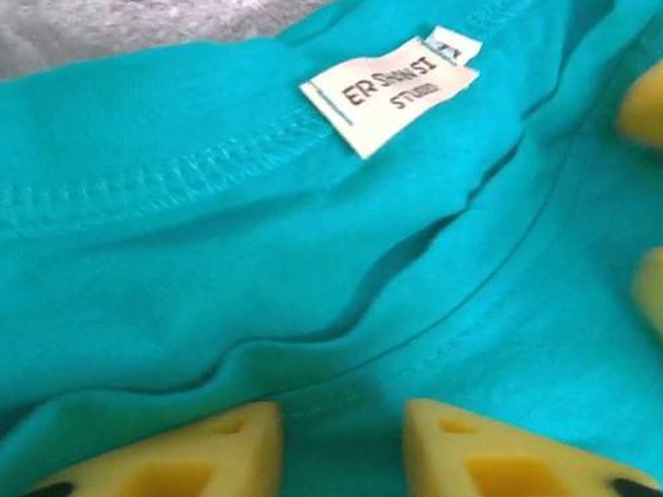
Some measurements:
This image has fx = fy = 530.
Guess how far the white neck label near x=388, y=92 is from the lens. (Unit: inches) approximately 4.1 inches
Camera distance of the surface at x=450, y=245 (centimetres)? approximately 10.6 centimetres
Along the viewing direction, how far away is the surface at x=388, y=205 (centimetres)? approximately 10.0 centimetres
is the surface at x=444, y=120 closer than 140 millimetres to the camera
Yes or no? yes
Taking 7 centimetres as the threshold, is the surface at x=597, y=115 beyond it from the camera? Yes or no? yes
